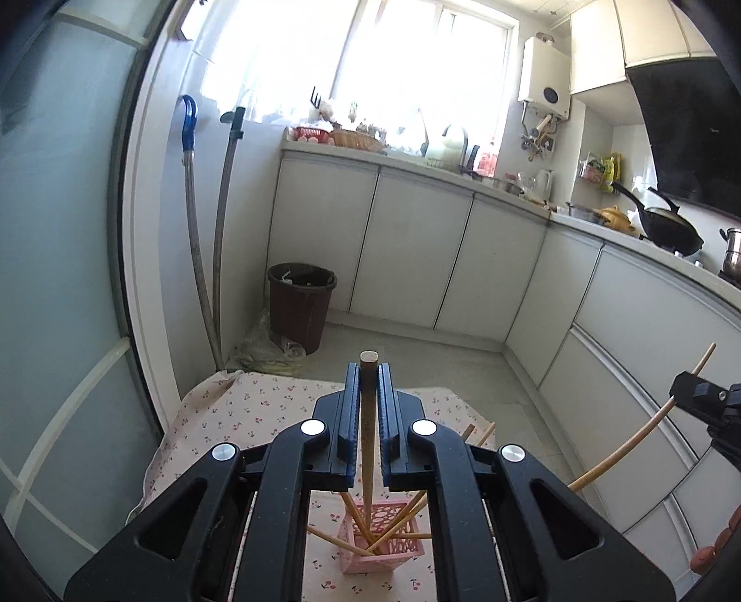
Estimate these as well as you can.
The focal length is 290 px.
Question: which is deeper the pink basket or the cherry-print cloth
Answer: the cherry-print cloth

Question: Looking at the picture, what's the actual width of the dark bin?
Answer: 216 mm

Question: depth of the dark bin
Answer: 962 mm

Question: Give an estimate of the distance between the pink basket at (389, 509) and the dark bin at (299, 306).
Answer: 779 mm

